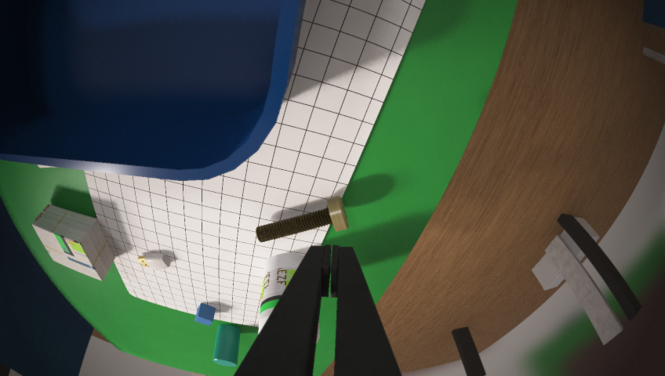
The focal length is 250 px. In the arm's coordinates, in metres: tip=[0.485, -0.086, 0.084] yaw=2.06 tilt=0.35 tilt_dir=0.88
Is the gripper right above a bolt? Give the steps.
Bolt: at (306, 222)
Where the gripper would land: (321, 169)
Gap right in the image ≈ -0.012 m
Gap up in the image ≈ -0.030 m
Image right, in the arm's axes = (cos(yaw), sin(yaw)) = (cos(2.06), sin(2.06)) = (-0.470, 0.883)
Image up, in the arm's axes = (-sin(yaw), cos(yaw)) = (-0.883, -0.470)
Move = gap right * image right + gap up * image up = -0.012 * (-0.470, 0.883) + (-0.030) * (-0.883, -0.470) = (0.032, 0.004) m
New position = tip + move = (0.485, -0.086) + (0.032, 0.004) = (0.517, -0.082) m
Length of the move = sqrt(0.032^2 + 0.004^2) = 0.032 m
Lined up (within 0.02 m)? 0.032 >= 0.02, so no
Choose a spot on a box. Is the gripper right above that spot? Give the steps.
Box: at (74, 240)
Where the gripper would land: (321, 169)
Gap right in the image ≈ -0.220 m
Gap up in the image ≈ -0.034 m
Image right, in the arm's axes = (cos(yaw), sin(yaw)) = (cos(2.06), sin(2.06)) = (-0.470, 0.883)
Image up, in the arm's axes = (-sin(yaw), cos(yaw)) = (-0.883, -0.470)
Move = gap right * image right + gap up * image up = -0.220 * (-0.470, 0.883) + (-0.034) * (-0.883, -0.470) = (0.133, -0.178) m
New position = tip + move = (0.485, -0.086) + (0.133, -0.178) = (0.618, -0.264) m
Length of the move = sqrt(0.133^2 + (-0.178)^2) = 0.222 m
Lined up (within 0.02 m)? 0.222 >= 0.02, so no
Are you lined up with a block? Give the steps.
Block: at (205, 314)
Where the gripper would land: (321, 169)
Gap right in the image ≈ -0.136 m
Gap up in the image ≈ -0.169 m
Image right, in the arm's axes = (cos(yaw), sin(yaw)) = (cos(2.06), sin(2.06)) = (-0.470, 0.883)
Image up, in the arm's axes = (-sin(yaw), cos(yaw)) = (-0.883, -0.470)
Move = gap right * image right + gap up * image up = -0.136 * (-0.470, 0.883) + (-0.169) * (-0.883, -0.470) = (0.213, -0.041) m
New position = tip + move = (0.485, -0.086) + (0.213, -0.041) = (0.698, -0.127) m
Length of the move = sqrt(0.213^2 + (-0.041)^2) = 0.217 m
Lined up (within 0.02 m)? 0.217 >= 0.02, so no
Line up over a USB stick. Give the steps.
USB stick: at (154, 261)
Where the gripper would land: (321, 169)
Gap right in the image ≈ -0.155 m
Gap up in the image ≈ -0.079 m
Image right, in the arm's axes = (cos(yaw), sin(yaw)) = (cos(2.06), sin(2.06)) = (-0.470, 0.883)
Image up, in the arm's axes = (-sin(yaw), cos(yaw)) = (-0.883, -0.470)
Move = gap right * image right + gap up * image up = -0.155 * (-0.470, 0.883) + (-0.079) * (-0.883, -0.470) = (0.143, -0.100) m
New position = tip + move = (0.485, -0.086) + (0.143, -0.100) = (0.628, -0.186) m
Length of the move = sqrt(0.143^2 + (-0.100)^2) = 0.174 m
Lined up already (within 0.02 m)? 0.174 >= 0.02, so no
